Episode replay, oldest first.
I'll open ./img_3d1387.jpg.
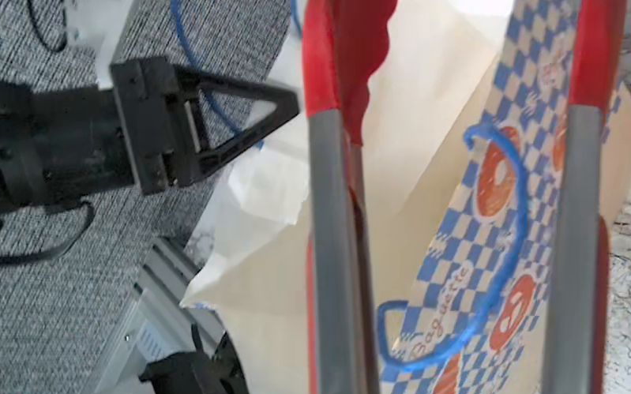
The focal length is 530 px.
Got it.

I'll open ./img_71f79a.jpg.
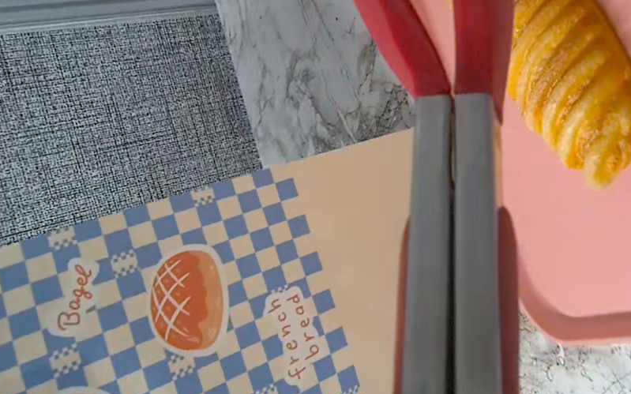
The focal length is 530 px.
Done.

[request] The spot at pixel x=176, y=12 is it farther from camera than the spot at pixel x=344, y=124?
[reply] Yes
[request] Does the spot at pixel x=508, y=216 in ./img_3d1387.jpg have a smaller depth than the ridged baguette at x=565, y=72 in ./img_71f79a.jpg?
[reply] No
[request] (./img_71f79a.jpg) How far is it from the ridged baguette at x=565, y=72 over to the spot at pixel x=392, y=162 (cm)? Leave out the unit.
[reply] 17.7
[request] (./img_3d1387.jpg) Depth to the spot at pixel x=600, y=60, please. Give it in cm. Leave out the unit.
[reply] 8.3
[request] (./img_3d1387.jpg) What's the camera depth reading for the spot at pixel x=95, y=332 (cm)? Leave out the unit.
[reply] 89.9
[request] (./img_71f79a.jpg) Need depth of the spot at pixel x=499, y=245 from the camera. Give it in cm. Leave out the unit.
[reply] 8.5
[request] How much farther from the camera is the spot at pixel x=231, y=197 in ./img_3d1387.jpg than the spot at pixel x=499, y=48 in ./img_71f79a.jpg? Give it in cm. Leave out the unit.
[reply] 26.3
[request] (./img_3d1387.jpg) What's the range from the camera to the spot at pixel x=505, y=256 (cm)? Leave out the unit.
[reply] 29.3
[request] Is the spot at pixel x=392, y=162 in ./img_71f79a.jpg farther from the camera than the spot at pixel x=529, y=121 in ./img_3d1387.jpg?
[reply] Yes
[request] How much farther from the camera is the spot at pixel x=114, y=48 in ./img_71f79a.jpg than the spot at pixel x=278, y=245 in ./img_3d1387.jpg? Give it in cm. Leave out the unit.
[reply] 55.5
